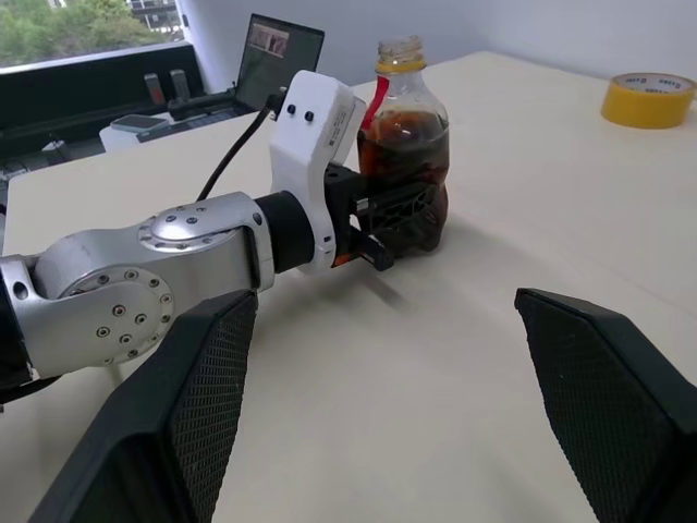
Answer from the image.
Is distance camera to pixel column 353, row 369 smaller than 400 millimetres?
Yes.
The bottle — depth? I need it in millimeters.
The bottle sits about 274 millimetres away.
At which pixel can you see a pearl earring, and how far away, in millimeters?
I'd need a view that shows the pearl earring, and this one doesn't.
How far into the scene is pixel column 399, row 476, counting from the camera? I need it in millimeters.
203 millimetres from the camera.
